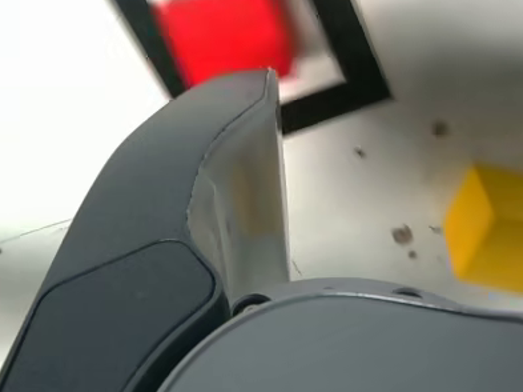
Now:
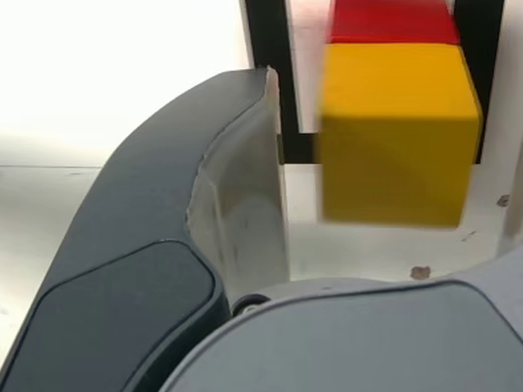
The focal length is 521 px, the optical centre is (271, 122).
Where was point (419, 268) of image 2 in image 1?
[400, 231]
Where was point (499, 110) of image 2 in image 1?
[380, 38]
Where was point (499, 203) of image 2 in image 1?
[434, 133]
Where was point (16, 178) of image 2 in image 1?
[17, 249]
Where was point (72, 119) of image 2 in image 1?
[38, 176]
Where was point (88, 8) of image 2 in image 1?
[12, 71]
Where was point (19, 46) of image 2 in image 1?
out of view
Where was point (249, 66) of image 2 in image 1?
[151, 75]
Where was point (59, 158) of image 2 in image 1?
[42, 217]
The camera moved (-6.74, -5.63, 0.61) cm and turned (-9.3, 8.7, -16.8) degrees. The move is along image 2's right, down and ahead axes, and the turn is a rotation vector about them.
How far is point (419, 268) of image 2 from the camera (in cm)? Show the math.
Match in image 1: (400, 231)
Lens distortion: small
With the camera's turn undone = (400, 231) rotated by (9.3, -8.7, 16.8) degrees = (294, 164)
Shift in x = 294 - 419 = -125 px
Pixels from centre = 294 - 271 = 23 px
Depth = (focal length · move right - pixels from centre · move ahead) / shift = (521 · (-6.74) - 23 · 0.61) / (-125) = (-3511.54 - 14.03) / (-125) = -3525.57 / (-125) = 28.2 cm
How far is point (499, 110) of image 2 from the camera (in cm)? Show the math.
Match in image 1: (380, 38)
Lens distortion: small
With the camera's turn undone = (380, 38) rotated by (9.3, -8.7, 16.8) degrees = (335, -23)
Shift in x = 335 - 499 = -164 px
Pixels from centre = 335 - 271 = 64 px
Depth = (focal length · move right - pixels from centre · move ahead) / shift = (521 · (-6.74) - 64 · 0.61) / (-164) = (-3511.54 - 39.04) / (-164) = -3550.58 / (-164) = 21.6 cm
